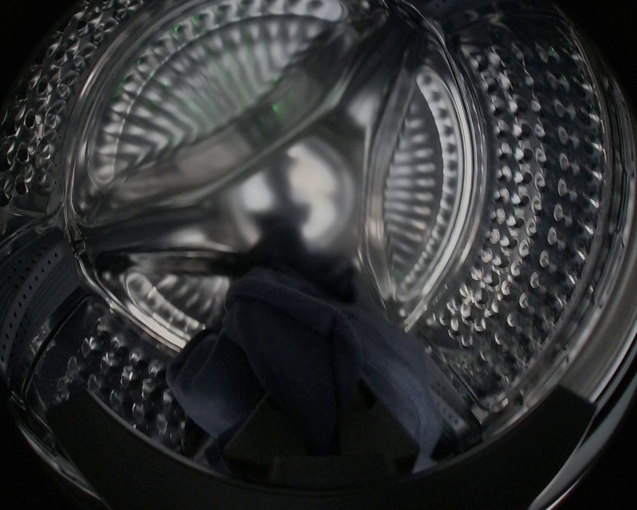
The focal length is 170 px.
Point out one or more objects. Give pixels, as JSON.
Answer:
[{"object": "navy garment", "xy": [292, 332]}]

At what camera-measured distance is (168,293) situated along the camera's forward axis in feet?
0.474

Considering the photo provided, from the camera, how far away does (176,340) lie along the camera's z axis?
0.173 m
